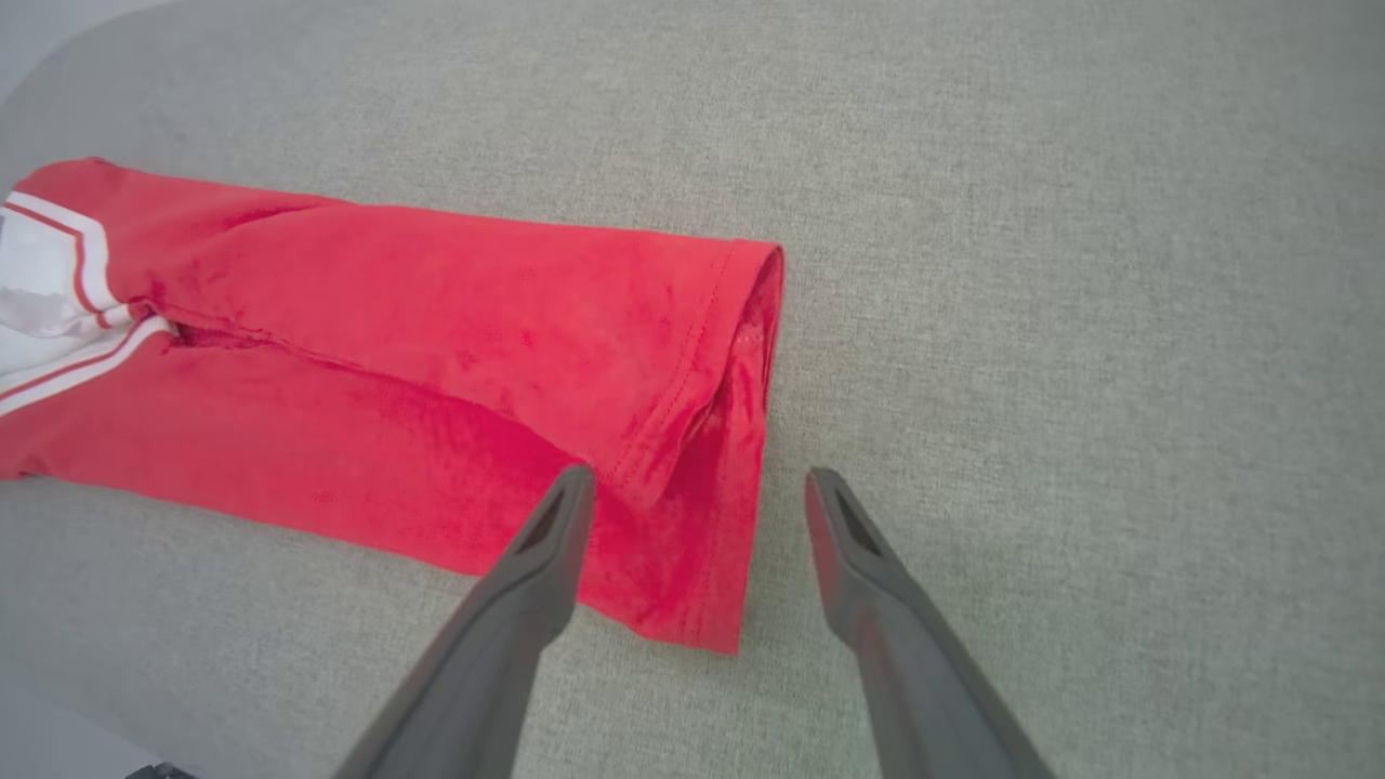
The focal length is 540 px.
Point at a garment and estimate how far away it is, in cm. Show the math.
Location: (325, 366)
Opposite edges: (355, 542), (397, 207)
Apparent size = sqrt((397 - 355)^2 + (542 - 207)^2) = 338 px
True size: about 13.4 cm
Depth = focal length * true size / apparent size = 540 * 13.4 / 338 = 21.4 cm
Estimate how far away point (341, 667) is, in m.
0.194
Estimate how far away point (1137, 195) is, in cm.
19.2
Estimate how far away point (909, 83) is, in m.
0.224
